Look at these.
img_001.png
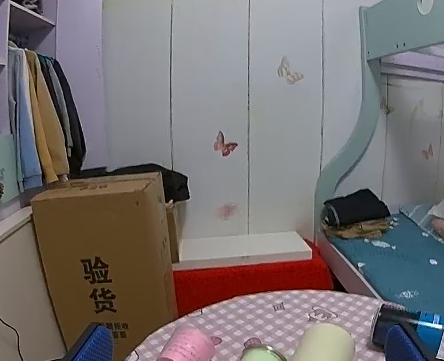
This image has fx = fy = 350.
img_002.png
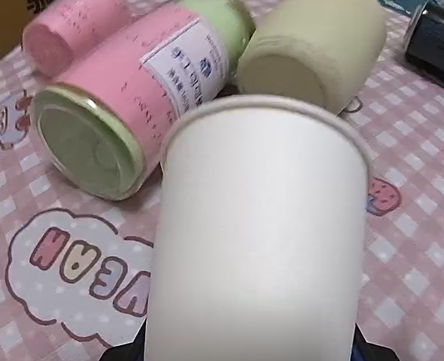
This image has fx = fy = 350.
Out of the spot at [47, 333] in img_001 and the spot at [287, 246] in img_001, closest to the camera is the spot at [47, 333] in img_001.
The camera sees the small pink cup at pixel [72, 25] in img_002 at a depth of 0.2 meters.
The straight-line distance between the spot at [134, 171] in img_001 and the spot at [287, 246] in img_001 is 0.9 meters.
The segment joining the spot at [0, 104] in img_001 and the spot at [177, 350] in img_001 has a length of 1.2 meters.
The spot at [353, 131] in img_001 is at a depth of 1.9 meters.
